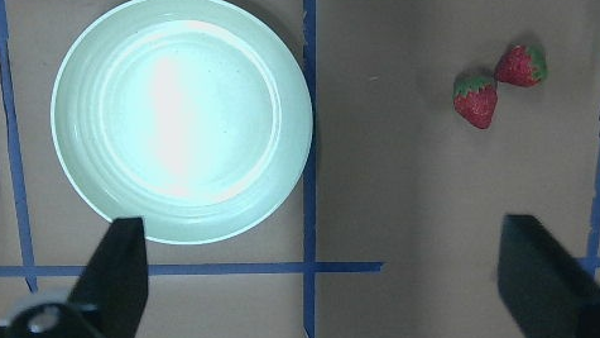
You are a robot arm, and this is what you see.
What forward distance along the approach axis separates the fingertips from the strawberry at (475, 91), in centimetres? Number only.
28.6
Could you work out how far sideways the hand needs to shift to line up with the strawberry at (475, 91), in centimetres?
right: 12.8
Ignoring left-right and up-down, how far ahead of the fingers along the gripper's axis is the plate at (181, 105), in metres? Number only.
0.302
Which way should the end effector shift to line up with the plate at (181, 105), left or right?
left
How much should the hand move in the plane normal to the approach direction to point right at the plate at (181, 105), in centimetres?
left: 9.5 and down: 3.7
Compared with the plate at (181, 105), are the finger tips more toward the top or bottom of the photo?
bottom
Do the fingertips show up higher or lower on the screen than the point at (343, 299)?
higher
